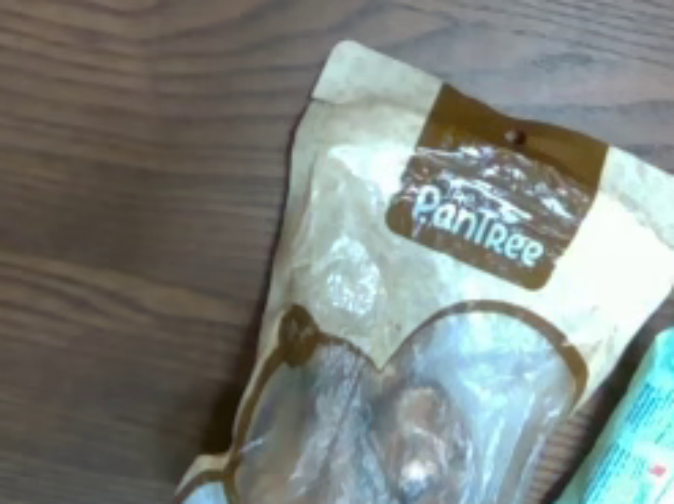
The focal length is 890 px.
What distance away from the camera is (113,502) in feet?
1.164

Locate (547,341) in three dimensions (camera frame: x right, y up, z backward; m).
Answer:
(0.082, -0.035, -0.342)

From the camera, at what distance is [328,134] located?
0.329 m

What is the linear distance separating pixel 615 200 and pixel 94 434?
223 mm

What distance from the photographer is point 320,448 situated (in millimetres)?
317

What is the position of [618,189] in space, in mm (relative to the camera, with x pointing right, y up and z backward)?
(108, 24, -336)

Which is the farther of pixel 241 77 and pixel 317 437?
pixel 241 77

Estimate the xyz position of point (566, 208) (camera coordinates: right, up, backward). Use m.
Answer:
(0.087, 0.016, -0.333)

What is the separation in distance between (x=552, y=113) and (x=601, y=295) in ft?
0.245

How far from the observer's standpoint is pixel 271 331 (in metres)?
0.327

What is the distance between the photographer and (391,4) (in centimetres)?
34.3

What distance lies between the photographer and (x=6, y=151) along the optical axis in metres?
0.343

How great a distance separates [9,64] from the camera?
341 millimetres

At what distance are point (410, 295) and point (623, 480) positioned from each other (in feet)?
0.357

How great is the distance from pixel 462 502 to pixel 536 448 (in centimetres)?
3.8

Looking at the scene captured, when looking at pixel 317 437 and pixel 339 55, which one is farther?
pixel 339 55

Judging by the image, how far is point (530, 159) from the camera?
1.089ft

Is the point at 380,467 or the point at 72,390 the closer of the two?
the point at 380,467

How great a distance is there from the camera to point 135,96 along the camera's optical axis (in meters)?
0.343

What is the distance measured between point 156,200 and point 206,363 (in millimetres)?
67

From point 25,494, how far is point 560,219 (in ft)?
0.773
